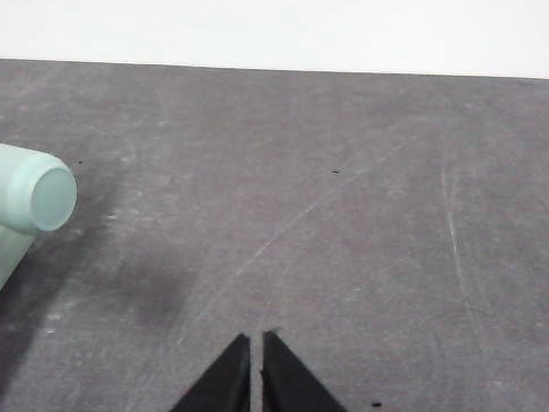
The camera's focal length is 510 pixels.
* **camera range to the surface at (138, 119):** 21 inches
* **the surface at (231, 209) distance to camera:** 15 inches
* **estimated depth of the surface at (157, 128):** 20 inches
